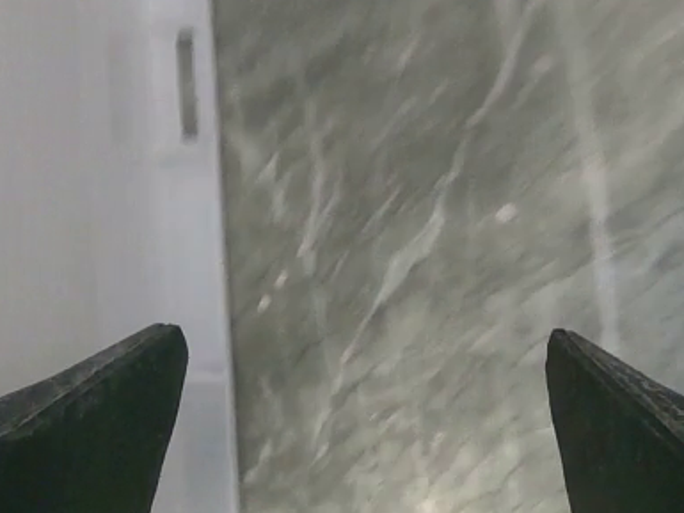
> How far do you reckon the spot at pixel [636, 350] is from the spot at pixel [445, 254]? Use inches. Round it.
I'd say 3 in.
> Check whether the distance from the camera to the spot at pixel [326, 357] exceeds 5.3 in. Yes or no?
Yes.
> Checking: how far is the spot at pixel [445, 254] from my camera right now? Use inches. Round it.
It's about 10 in away.
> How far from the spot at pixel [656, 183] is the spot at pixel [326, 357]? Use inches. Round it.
About 5 in, straight-line.
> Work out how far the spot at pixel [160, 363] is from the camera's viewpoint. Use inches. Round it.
6 in or so.
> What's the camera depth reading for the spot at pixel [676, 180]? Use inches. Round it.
It's 10 in away.
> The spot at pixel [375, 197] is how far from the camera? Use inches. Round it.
Close to 10 in.
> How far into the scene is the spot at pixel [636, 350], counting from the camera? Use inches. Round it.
10 in or so.
